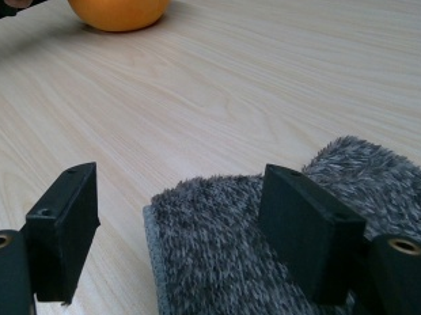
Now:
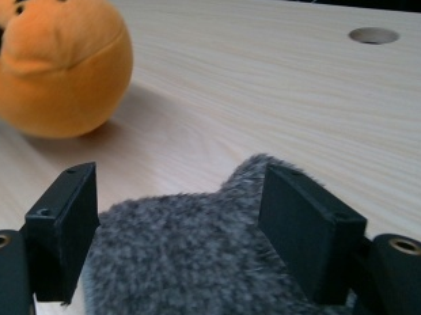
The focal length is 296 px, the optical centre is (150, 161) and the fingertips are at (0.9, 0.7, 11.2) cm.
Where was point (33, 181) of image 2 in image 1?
[82, 151]
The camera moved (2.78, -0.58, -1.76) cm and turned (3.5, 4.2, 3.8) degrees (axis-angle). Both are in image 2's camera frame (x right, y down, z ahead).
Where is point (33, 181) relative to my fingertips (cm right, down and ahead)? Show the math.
Match in image 1: (82, 151)
Lens distortion: small
Corrected for the turn = (82, 151) rotated by (-3.5, -4.2, -3.8) degrees = (59, 174)
Parallax in x = 59 - 33 = 26 px
Pixels from centre = 59 - 150 = -91 px
Depth = (focal length * move right - pixels from centre * move ahead) / parallax = (296 * 2.78 - (-91) * (-1.76)) / 26 = (822.88 - 160.16) / 26 = 662.72 / 26 = 25.5 cm
Right of the camera = (x - centre x) * depth / focal length = (33 - 150) * 25.5 / 296 = -10.1 cm
Down from the camera = (y - centre y) * depth / focal length = (181 - 161) * 25.5 / 296 = 1.7 cm
Offset = (right, down, depth) - fingertips = (-10.1, 1.7, 25.5) - (0.9, 0.7, 11.2) = (-11.0, 1.0, 14.3) cm
Is that point where the fingertips would close? no
